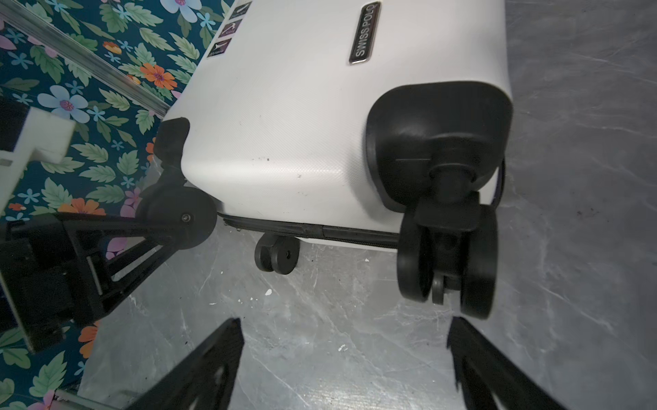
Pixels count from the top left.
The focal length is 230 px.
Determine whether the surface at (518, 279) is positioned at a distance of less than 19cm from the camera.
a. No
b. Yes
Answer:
a.
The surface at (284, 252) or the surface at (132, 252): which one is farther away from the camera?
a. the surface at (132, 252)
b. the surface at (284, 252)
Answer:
b.
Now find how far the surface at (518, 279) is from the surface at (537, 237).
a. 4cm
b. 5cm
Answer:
b.
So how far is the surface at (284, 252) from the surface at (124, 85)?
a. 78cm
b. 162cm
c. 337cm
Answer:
a.
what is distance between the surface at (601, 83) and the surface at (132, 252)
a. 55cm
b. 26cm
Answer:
a.
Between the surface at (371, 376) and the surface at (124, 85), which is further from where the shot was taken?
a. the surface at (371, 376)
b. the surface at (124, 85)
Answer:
b.
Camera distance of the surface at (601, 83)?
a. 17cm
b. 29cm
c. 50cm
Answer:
b.
